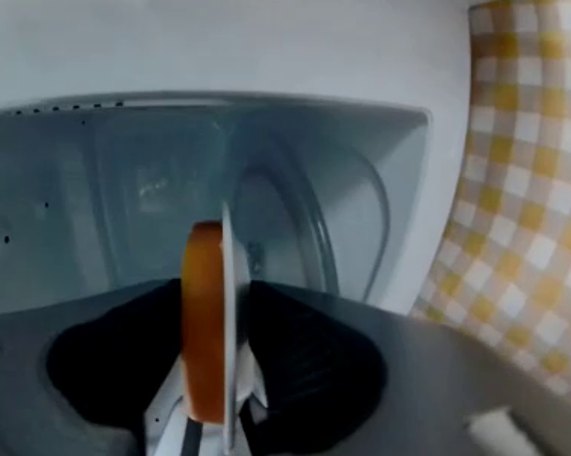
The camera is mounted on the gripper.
What's the distance to the white microwave at (135, 17) from the camera position (meters)? Format: JSON
Answer: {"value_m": 0.020}
If you measured straight from point (394, 306) to the white microwave at (135, 17) with a ruler, what would you get (meters)? Format: JSON
Answer: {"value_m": 0.131}
I want to know how far point (214, 277) is from point (391, 140). (in meters) Format: JSON
Answer: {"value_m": 0.089}
I want to know how far point (214, 277) is from the camera. (in meters) Format: JSON
Answer: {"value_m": 0.097}
Is point (394, 306) nearer to the camera than point (391, 140), or the other way round? Format: JSON
Answer: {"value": "point (391, 140)"}
Estimate depth: point (184, 94). (in meters) Format: JSON
Answer: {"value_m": 0.030}
